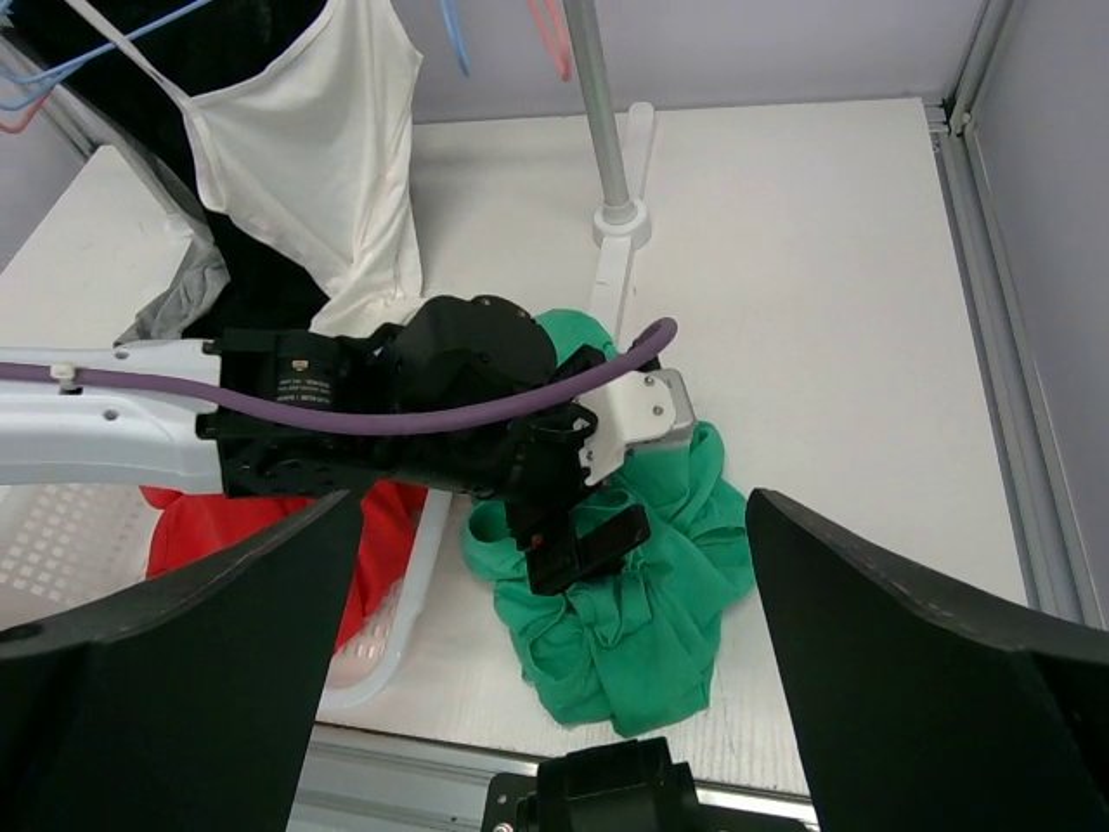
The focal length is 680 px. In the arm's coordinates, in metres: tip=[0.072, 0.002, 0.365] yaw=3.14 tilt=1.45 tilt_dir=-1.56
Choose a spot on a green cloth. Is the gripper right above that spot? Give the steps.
Green cloth: pixel (621, 649)
Going straight down, the gripper lands at: (641, 738)
Error right in the image ≈ -0.008 m
Error up in the image ≈ 0.049 m
Image right, in the arm's axes = (cos(yaw), sin(yaw)) = (cos(3.14), sin(3.14)) = (-1.000, 0.002)
Image up, in the arm's axes = (-sin(yaw), cos(yaw)) = (-0.002, -1.000)
Move = error right × image right + error up × image up = -0.008 × (-1.000, 0.002) + 0.049 × (-0.002, -1.000) = (0.008, -0.049) m
New position = tip + move = (0.072, 0.002) + (0.008, -0.049) = (0.080, -0.047) m
Length of the move = √(0.008² + (-0.049)²) = 0.050 m
Lined up (within 0.02 m)? 0.050 ≥ 0.02, so no
